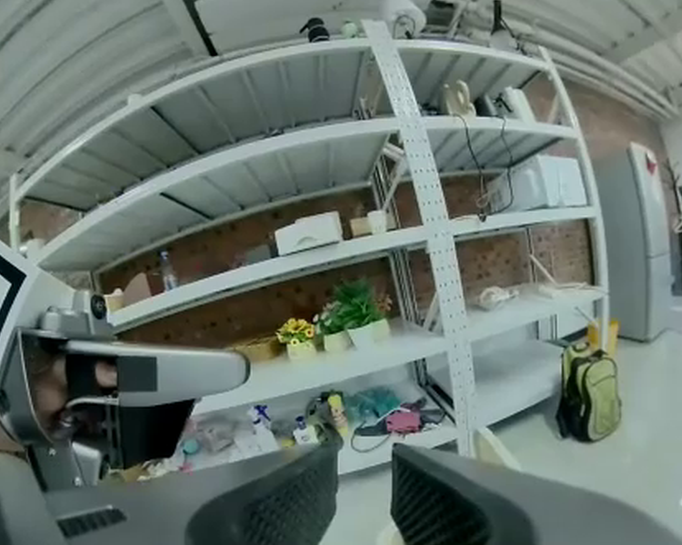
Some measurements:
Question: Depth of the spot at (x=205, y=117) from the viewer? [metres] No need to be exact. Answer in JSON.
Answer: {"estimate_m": 1.13}

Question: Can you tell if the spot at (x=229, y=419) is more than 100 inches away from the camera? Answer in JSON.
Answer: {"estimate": false}

